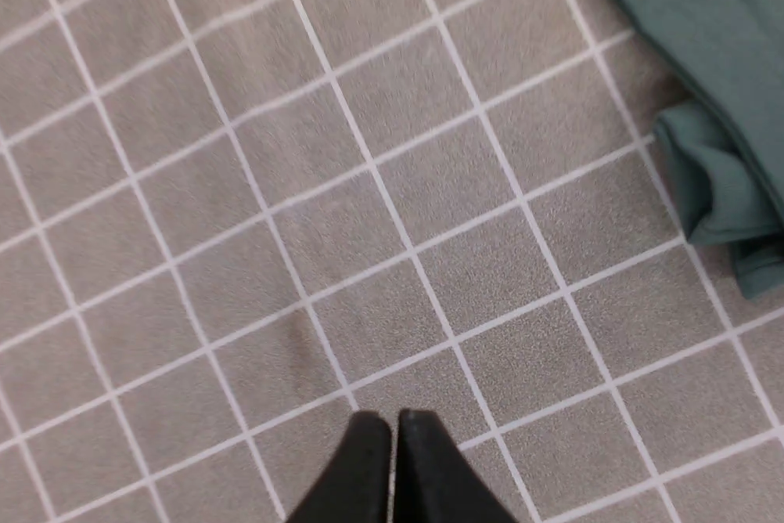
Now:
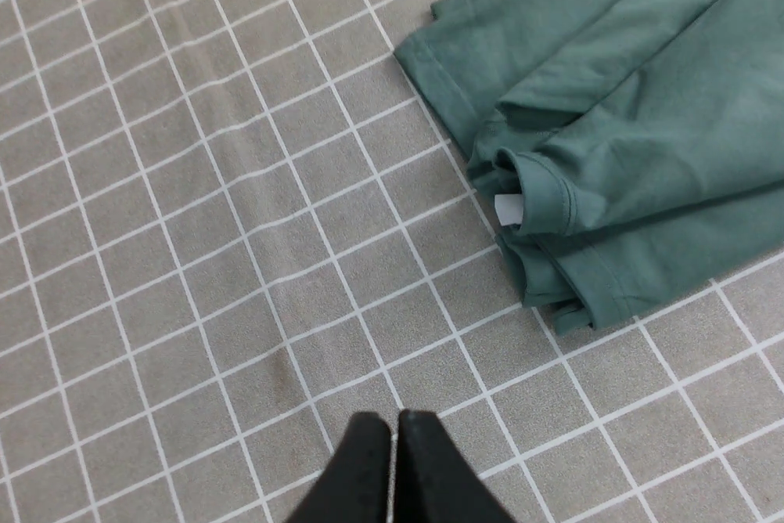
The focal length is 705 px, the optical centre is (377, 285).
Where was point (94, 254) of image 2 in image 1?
[4, 157]
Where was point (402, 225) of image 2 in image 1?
[480, 109]
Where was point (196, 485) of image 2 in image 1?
[190, 500]
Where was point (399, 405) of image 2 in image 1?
[478, 396]
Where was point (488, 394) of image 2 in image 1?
[614, 384]
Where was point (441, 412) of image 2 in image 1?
[540, 410]
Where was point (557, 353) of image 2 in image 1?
[724, 324]
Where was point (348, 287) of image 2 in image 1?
[396, 213]
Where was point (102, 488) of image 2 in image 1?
[61, 499]
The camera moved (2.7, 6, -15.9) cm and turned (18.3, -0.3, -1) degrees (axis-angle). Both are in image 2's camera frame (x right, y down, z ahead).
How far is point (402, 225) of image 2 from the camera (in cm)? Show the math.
Match in image 1: (480, 109)
Lens distortion: small
With the camera's turn undone = (480, 109) rotated by (-18.3, 0.3, 1) degrees = (482, 340)
Parallax in y = 340 - 225 = 115 px
Pixels from centre = 340 - 285 = 55 px
Depth = (focal length · move down - pixels from centre · move ahead) / parallax = (705 · 6 - 55 · (-15.9)) / 115 = (4230 - (-874.5)) / 115 = 5104.5 / 115 = 44.4 cm
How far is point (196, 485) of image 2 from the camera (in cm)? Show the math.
Match in image 1: (190, 500)
Lens distortion: small
With the camera's turn undone = (190, 500) rotated by (-18.3, 0.3, 1) degrees = (156, 779)
Parallax in y = 779 - 485 = 294 px
Pixels from centre = 779 - 285 = 494 px
Depth = (focal length · move down - pixels from centre · move ahead) / parallax = (705 · 6 - 494 · (-15.9)) / 294 = (4230 - (-7854.6)) / 294 = 12084.6 / 294 = 41.1 cm
